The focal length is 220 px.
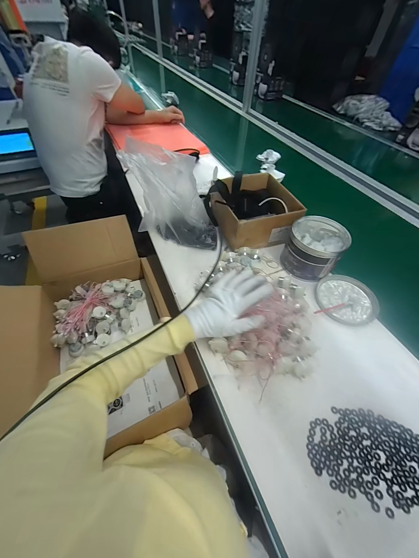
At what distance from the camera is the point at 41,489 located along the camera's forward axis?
17.0 cm

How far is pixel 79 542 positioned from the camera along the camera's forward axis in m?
0.142

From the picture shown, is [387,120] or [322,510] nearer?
[322,510]

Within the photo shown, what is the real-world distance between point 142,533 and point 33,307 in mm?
590

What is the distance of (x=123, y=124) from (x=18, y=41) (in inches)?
26.66

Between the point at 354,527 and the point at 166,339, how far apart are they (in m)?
0.356

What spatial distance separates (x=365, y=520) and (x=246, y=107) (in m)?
1.638

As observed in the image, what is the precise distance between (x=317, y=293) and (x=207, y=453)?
40.5cm

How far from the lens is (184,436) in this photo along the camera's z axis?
45.4cm

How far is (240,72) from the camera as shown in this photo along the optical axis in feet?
5.236

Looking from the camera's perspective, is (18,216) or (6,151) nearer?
(6,151)

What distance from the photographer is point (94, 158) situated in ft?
3.060

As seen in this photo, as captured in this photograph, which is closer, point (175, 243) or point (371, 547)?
point (371, 547)

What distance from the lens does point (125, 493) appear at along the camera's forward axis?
0.598ft

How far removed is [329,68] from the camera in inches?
48.38

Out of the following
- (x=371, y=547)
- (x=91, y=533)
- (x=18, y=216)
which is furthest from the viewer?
(x=18, y=216)

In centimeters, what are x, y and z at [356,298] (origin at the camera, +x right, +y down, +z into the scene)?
(33.5, 4.5, 49.3)

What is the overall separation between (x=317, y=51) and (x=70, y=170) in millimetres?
1523

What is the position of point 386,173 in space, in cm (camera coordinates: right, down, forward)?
(90.7, -53.8, 110.6)

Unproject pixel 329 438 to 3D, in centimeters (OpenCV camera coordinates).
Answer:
(18.9, 25.1, 33.9)

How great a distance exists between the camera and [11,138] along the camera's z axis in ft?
3.638

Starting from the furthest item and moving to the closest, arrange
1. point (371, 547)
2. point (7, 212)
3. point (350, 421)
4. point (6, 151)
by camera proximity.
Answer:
point (7, 212) > point (6, 151) > point (350, 421) > point (371, 547)

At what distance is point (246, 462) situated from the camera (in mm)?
321
